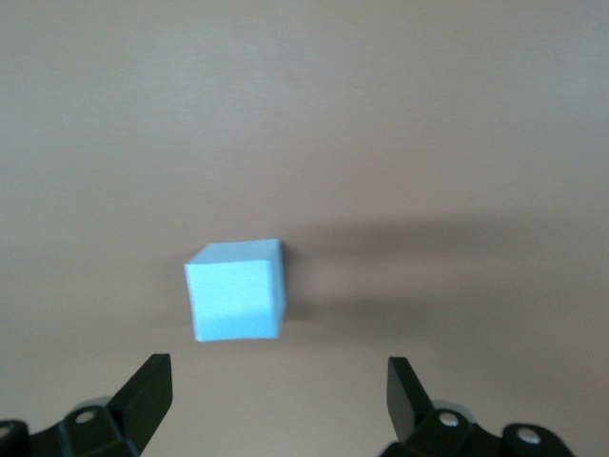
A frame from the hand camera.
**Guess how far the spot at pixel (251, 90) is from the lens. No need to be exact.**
11 inches

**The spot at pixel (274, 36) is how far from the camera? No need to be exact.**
11 inches

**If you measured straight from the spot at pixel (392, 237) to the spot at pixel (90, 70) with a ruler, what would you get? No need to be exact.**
11 inches

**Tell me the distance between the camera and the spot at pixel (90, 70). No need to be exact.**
11 inches

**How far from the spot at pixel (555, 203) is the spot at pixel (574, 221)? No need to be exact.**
1 inch

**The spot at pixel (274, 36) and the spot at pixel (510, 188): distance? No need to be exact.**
9 inches

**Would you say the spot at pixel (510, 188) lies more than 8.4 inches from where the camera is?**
Yes

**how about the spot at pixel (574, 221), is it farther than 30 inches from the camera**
No

